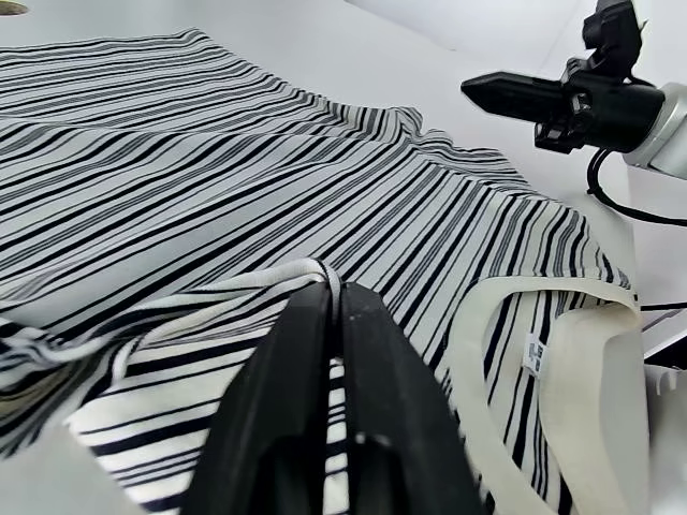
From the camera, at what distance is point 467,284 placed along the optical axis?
20.5 cm

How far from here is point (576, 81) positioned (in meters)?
0.25

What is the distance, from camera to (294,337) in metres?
0.07

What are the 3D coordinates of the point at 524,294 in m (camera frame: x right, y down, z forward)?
(0.114, 0.012, 0.207)

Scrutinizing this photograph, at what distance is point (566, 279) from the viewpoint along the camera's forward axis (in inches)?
8.71

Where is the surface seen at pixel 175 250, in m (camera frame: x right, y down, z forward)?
(-0.084, -0.012, 0.161)

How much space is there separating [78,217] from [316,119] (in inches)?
8.62

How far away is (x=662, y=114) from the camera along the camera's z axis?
0.790 ft

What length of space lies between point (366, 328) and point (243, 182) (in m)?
0.18

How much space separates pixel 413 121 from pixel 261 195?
8.73 inches

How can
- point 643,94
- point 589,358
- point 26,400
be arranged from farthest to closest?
point 643,94 → point 589,358 → point 26,400

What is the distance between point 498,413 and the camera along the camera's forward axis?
15.2 centimetres

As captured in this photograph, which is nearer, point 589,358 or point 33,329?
point 33,329

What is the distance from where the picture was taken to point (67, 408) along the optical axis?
10.5 centimetres

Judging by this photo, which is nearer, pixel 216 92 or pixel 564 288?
pixel 564 288

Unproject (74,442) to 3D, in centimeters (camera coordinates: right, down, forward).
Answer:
(-8.5, 5.3, 10.1)

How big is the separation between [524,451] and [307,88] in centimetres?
37.4

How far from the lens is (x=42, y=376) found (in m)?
0.11

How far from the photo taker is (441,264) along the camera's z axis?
21.2cm

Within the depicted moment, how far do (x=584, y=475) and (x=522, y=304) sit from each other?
9.2 centimetres

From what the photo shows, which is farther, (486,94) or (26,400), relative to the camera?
(486,94)

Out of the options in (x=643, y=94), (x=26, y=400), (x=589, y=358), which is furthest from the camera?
(x=643, y=94)

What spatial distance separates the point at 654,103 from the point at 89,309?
380 millimetres
